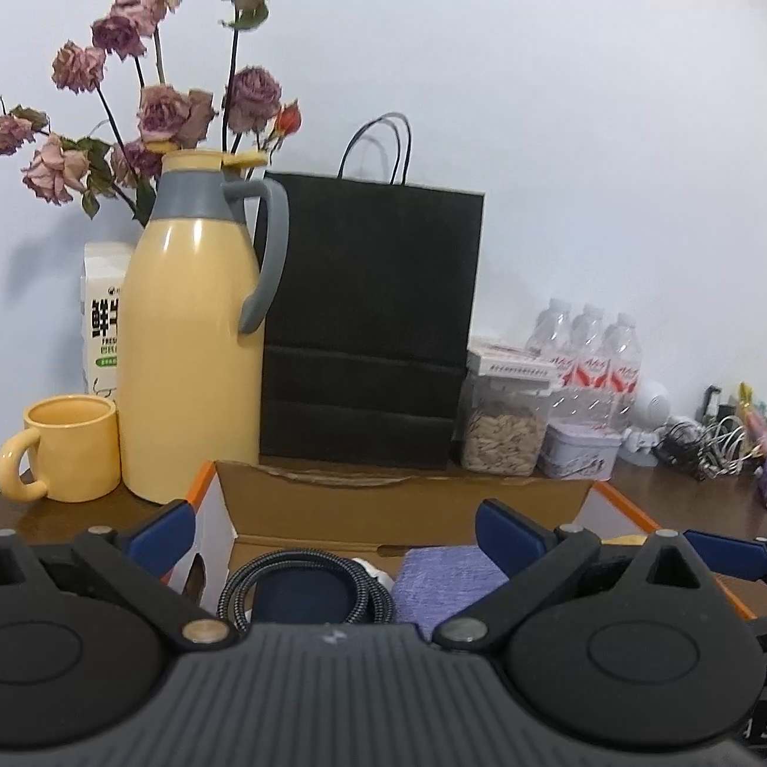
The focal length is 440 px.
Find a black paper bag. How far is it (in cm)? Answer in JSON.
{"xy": [373, 304], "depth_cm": 48.1}
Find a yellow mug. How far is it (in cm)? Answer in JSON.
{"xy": [68, 438], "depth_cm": 33.0}
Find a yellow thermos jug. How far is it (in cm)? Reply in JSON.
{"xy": [196, 297], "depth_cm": 33.4}
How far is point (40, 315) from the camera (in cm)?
58.5
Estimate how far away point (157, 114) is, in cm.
32.5
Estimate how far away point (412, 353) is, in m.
0.489
